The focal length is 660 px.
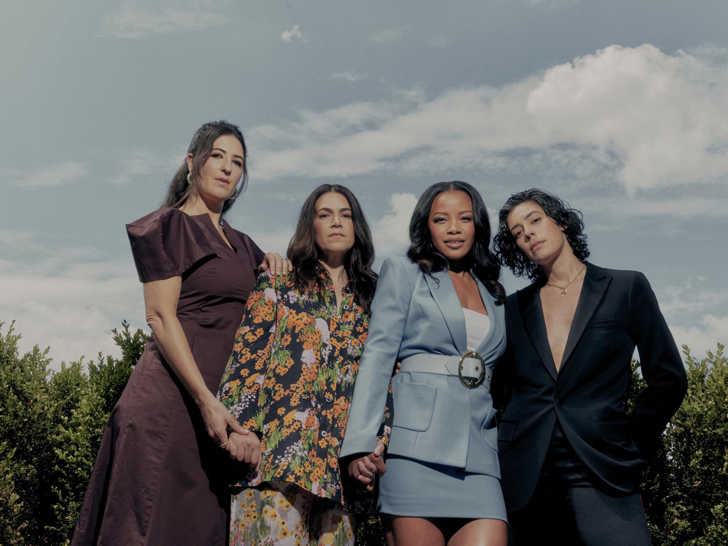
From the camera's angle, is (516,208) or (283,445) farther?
(516,208)

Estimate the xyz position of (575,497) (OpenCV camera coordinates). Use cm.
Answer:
(107, 113, 331)

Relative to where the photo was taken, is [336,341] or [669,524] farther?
[669,524]

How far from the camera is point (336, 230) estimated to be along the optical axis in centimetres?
361

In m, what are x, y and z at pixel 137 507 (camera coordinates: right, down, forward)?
(-1.11, 1.15, 3.25)

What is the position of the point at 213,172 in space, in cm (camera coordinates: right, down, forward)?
(-87, -59, 385)

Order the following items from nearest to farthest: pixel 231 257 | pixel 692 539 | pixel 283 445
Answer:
1. pixel 283 445
2. pixel 231 257
3. pixel 692 539

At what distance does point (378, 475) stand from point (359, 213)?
1.46m

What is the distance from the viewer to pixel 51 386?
591 centimetres

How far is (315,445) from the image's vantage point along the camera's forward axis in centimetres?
312

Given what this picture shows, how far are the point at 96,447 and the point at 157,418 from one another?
7.82 feet

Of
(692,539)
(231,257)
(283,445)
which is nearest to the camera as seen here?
(283,445)

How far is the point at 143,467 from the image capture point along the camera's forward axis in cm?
328

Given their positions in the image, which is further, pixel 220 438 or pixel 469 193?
pixel 469 193

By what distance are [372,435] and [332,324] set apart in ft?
2.10

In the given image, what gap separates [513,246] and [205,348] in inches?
76.1

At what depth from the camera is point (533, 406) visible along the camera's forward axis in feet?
11.3

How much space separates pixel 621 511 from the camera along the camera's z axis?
3.26 metres

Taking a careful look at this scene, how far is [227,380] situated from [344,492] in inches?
31.0

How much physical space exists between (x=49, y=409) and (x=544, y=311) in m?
4.37

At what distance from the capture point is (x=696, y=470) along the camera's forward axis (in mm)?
4419

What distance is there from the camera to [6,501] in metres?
5.48

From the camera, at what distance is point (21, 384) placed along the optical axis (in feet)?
19.2
